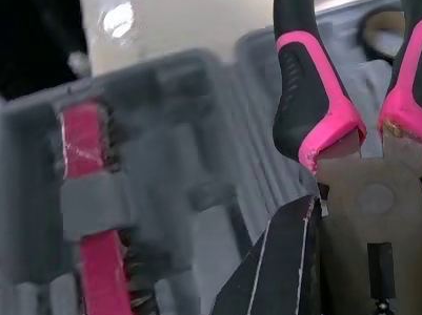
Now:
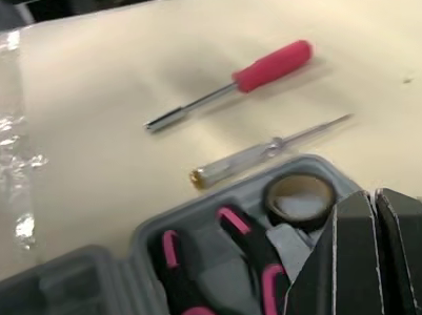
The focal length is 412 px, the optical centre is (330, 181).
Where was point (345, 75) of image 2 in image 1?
out of view
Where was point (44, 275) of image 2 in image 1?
[160, 70]
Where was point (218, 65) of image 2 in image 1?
out of view
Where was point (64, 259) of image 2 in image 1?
[175, 57]
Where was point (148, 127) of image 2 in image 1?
out of view
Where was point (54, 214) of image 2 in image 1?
[150, 11]
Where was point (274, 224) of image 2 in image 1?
[369, 57]
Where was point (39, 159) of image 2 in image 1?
out of view
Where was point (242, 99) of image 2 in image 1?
out of view
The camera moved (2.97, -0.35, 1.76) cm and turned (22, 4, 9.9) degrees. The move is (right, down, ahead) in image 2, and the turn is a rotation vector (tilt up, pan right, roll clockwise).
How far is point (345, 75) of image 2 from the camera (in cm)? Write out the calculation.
Same point in image 1: out of view, so can't triangulate
Estimated depth ~ 37.0 cm
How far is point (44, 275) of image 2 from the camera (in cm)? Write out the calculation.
Same point in image 1: (160, 70)
Lens distortion: small
Corrected for the turn = (160, 70) rotated by (-22, -4, -9.9) degrees = (125, 263)
Disparity in x = 125 - 44 = 81 px
Pixels from centre = 125 - 330 = -205 px
Depth = (focal length * move right - pixels from centre * move ahead) / disparity = (412 * 2.97 - (-205) * 1.76) / 81 = (1223.64 - (-360.8)) / 81 = 1584.44 / 81 = 19.6 cm
